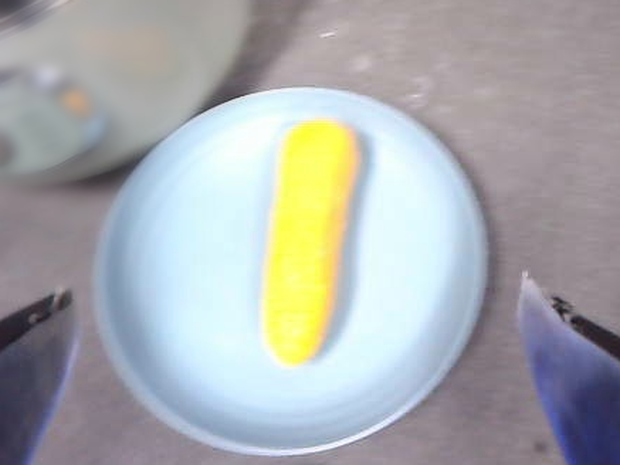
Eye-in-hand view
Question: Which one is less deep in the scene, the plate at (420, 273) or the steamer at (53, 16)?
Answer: steamer

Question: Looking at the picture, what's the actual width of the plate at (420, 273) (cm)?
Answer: 20.1

